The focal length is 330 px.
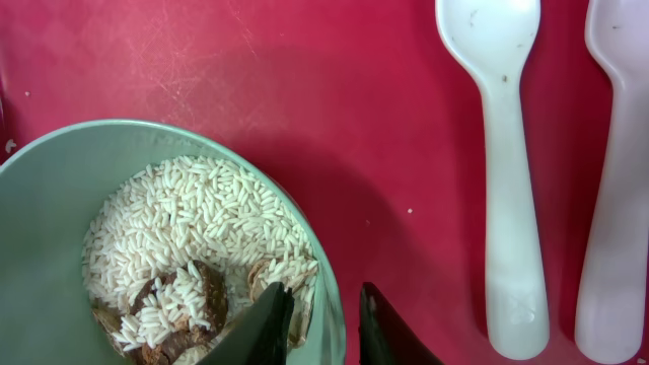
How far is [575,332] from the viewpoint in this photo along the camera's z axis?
0.127m

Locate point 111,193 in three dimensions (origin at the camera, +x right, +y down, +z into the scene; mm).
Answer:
(-85, 4, 130)

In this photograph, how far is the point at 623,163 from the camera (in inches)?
4.42

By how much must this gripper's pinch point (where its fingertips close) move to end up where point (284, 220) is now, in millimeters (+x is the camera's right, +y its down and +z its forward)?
(-15, -19, 35)

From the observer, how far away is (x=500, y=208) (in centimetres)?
11.9

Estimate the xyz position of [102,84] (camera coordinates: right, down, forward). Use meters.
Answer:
(-0.094, -0.042, 0.137)

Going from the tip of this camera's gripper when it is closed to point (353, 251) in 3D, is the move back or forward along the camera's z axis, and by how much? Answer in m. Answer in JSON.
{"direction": "forward", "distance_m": 0.039}

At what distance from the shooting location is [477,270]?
0.130 m

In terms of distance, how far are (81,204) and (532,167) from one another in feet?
0.560

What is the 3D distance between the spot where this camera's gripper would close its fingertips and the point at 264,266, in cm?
3.9

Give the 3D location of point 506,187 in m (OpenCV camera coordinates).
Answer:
(0.065, 0.001, 0.117)

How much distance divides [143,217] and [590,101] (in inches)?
6.84

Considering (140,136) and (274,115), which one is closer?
(140,136)

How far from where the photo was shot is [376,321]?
69mm

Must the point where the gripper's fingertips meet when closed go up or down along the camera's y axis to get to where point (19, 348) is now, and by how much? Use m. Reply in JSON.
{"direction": "down", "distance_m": 0.023}

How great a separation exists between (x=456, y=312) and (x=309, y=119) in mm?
98

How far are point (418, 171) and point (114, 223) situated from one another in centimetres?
12.3

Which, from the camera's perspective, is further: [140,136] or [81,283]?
[81,283]

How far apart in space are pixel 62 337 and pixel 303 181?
10.9cm

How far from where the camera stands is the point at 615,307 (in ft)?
0.392

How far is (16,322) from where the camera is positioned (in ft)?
0.372

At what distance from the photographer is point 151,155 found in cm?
12.3

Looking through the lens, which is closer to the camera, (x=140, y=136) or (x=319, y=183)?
(x=140, y=136)

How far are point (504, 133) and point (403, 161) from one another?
1.43 inches

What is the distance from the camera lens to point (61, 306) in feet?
0.414
